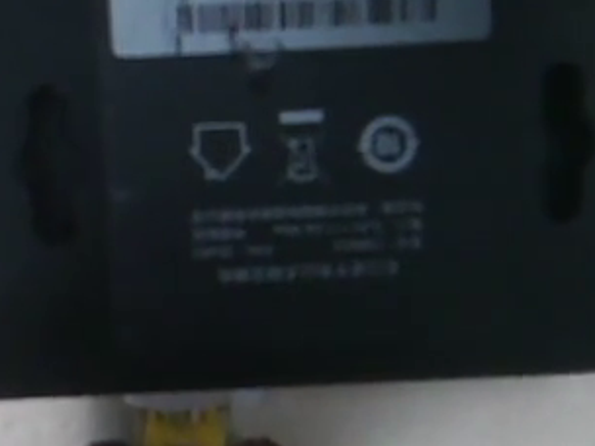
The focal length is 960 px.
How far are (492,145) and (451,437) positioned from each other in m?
0.054

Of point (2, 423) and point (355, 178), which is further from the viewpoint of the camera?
point (2, 423)

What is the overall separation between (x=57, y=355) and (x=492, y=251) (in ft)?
0.138

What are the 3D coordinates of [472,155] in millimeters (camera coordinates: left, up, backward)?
(-16, 6, -92)

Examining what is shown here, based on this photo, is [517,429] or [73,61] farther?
[517,429]

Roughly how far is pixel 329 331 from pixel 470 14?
32mm

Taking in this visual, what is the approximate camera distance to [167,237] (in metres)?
0.089

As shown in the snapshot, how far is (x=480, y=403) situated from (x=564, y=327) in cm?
4.0

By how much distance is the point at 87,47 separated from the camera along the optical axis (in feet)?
0.287

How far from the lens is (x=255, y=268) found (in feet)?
0.297

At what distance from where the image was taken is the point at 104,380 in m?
0.090

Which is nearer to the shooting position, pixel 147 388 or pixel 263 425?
pixel 147 388

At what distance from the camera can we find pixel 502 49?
92 millimetres

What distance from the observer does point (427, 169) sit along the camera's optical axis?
9.2 cm

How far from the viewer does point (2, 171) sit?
8.8 cm

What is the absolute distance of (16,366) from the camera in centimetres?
8.9

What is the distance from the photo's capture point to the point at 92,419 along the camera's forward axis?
125 mm

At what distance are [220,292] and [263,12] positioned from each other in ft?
0.086

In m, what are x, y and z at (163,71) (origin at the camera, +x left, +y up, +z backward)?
(0.012, 0.014, -0.088)

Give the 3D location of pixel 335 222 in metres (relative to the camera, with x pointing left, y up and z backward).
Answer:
(-0.003, 0.000, -0.091)
